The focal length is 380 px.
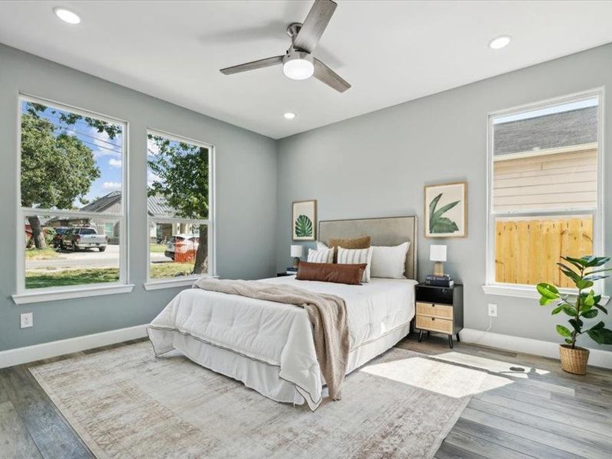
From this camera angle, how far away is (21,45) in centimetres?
368

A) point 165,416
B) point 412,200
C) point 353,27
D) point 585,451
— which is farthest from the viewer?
point 412,200

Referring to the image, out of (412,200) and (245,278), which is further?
(245,278)

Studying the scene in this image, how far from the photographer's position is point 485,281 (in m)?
4.13

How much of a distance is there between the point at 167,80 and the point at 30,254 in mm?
2296

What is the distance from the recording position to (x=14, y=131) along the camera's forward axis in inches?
147

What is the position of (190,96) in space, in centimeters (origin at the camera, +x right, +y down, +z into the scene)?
(-141, -164, 471)

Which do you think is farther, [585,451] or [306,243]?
[306,243]

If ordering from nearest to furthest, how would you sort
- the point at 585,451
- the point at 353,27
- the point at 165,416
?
the point at 585,451, the point at 165,416, the point at 353,27

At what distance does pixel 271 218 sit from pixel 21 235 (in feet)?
11.1

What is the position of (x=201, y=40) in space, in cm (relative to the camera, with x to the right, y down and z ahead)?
(-96, -175, 354)

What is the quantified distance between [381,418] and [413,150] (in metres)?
3.27

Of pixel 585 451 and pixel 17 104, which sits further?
pixel 17 104

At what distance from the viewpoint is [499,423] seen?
100 inches

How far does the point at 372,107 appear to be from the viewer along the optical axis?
5018 millimetres

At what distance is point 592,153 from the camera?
3.59 metres

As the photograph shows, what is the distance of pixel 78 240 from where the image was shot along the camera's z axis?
4.17 meters

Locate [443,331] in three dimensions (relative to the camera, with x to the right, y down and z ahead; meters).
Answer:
(1.49, 1.10, 4.03)

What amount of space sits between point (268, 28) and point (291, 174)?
3.04 meters

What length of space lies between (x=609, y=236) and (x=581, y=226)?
9.7 inches

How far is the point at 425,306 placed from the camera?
4.16m

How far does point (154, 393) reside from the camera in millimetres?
3041

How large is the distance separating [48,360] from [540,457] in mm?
4215
